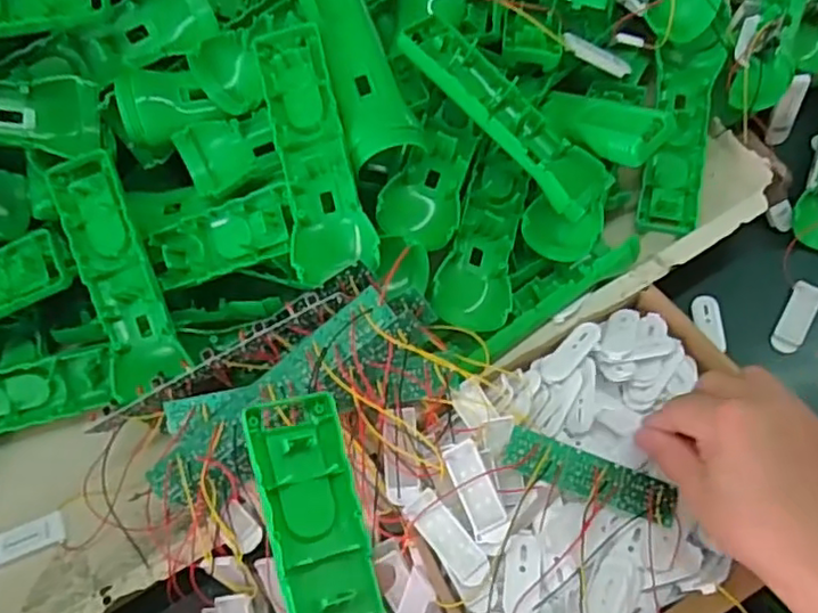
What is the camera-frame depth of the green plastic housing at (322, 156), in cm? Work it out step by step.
Edge pixels: (270, 31), (339, 273)
Actual span across the view: about 15.6 cm
Span in pixels = sqrt((339 - 270)^2 + (273 - 31)^2) = 252 px
Focal length: about 700 px
Distance = focal length * actual span / span in pixels = 700 * 15.6 / 252 = 43.3 cm
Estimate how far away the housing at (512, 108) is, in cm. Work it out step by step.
Edge pixels: (414, 25), (591, 203)
Actual span across the view: about 16.6 cm
Span in pixels = sqrt((591 - 414)^2 + (203 - 25)^2) = 251 px
Distance = focal length * actual span / span in pixels = 700 * 16.6 / 251 = 46.3 cm
